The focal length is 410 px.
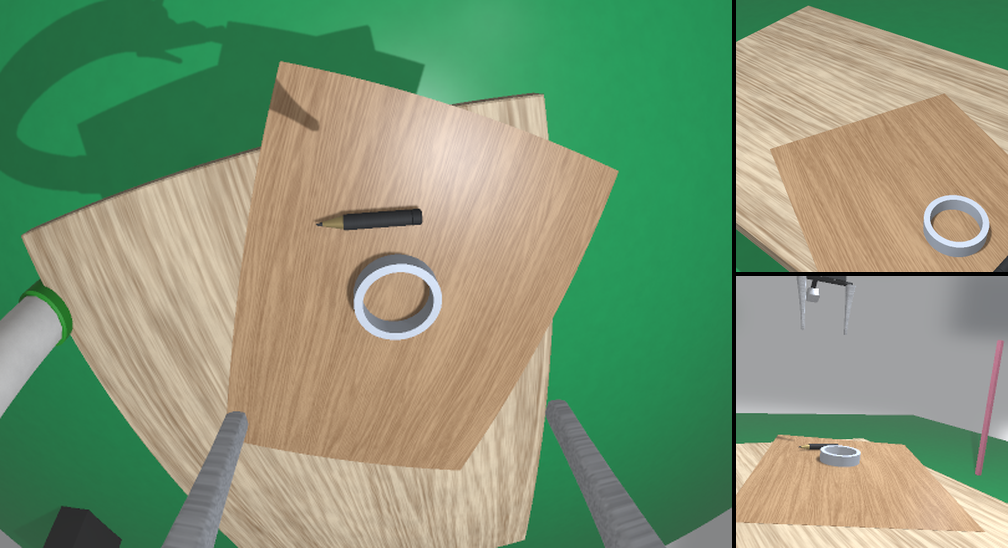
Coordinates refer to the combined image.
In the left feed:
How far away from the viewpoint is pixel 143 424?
1.785 ft

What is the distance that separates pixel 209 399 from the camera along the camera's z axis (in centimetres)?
51.8

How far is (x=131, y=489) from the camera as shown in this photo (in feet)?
5.88

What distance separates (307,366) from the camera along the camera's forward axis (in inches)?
19.46

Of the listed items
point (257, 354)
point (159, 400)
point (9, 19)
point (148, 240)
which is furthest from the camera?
point (9, 19)

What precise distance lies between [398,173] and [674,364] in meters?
1.92

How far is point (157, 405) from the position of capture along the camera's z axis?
0.52m

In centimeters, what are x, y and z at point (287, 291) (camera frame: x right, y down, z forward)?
(-8.6, 1.9, 44.5)

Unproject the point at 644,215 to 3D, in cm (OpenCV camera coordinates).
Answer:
(97.0, -19.9, 118.4)

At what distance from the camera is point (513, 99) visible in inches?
14.13

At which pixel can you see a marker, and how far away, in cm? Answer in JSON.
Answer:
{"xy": [375, 220], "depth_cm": 39.5}

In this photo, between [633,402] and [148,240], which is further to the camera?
[633,402]

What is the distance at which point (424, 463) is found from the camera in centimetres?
59.8

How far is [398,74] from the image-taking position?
0.98 meters

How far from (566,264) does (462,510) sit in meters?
0.53

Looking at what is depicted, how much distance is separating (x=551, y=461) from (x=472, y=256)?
1.85m

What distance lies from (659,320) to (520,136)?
1.53 m

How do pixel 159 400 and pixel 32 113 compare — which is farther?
pixel 32 113
